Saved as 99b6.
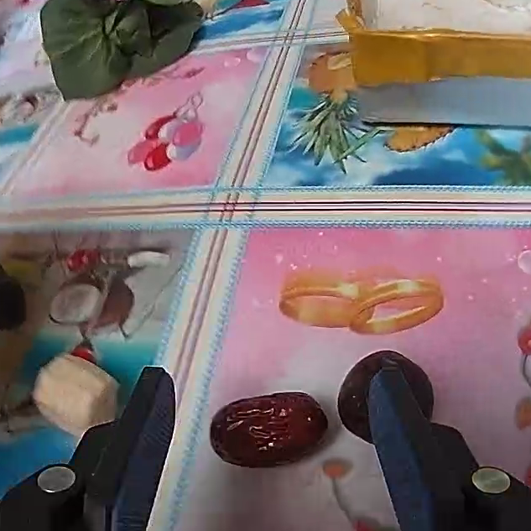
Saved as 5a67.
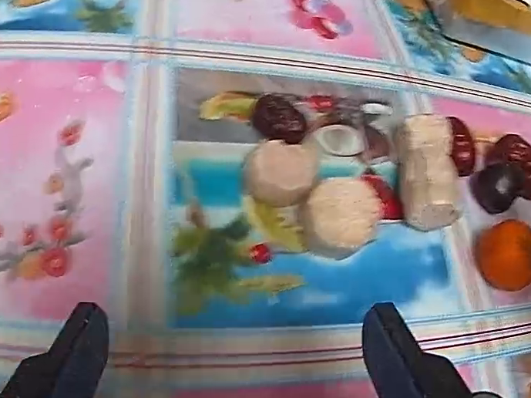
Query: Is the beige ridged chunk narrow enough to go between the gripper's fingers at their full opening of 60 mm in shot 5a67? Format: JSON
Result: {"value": true}
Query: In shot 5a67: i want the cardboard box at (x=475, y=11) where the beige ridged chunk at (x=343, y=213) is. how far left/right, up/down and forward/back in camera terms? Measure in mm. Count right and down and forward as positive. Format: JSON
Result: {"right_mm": -120, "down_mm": 127, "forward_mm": -97}
